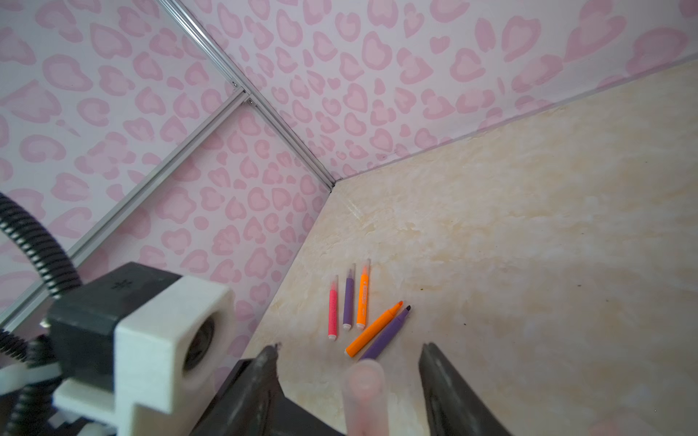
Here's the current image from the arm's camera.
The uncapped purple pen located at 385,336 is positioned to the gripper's right.
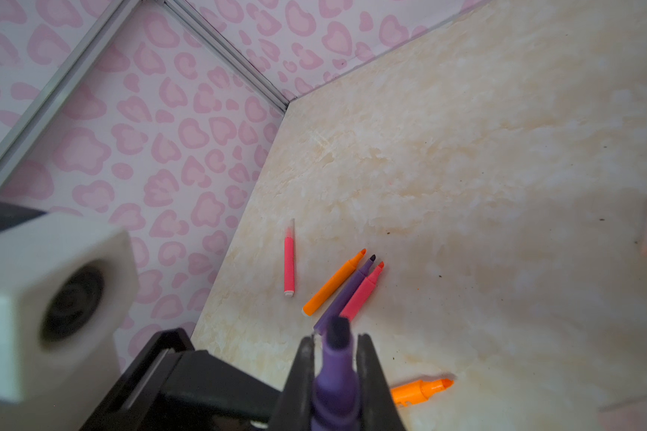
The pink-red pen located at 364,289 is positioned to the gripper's right.
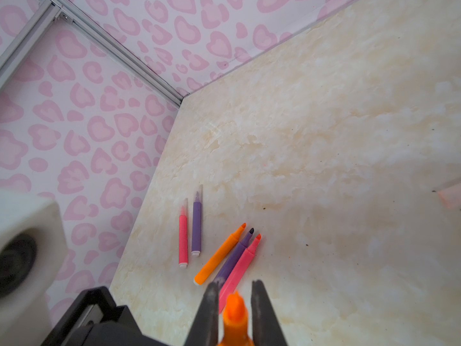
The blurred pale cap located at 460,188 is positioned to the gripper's right.
